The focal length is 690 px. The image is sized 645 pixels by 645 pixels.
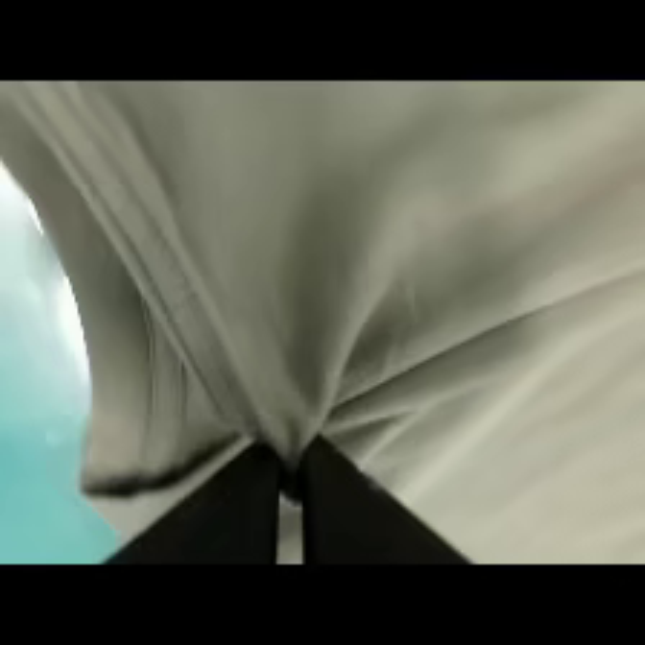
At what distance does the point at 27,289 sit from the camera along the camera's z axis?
0.218 m

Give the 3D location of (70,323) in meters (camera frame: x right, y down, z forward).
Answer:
(-0.075, -0.003, 0.225)

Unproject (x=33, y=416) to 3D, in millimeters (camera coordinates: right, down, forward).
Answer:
(-90, 28, 233)

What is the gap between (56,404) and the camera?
0.234 meters

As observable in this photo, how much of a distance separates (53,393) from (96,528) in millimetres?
56

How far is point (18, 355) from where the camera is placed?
22.5 cm

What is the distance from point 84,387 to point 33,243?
0.051 m

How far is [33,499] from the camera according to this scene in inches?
9.61

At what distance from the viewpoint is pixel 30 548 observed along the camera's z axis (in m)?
0.250

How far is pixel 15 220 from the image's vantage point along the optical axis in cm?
20.9

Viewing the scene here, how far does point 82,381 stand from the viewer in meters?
0.232

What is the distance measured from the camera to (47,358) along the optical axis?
22.7 cm

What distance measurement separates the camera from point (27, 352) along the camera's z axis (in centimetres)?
22.5

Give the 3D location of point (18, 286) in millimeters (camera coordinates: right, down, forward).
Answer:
(-89, -15, 217)
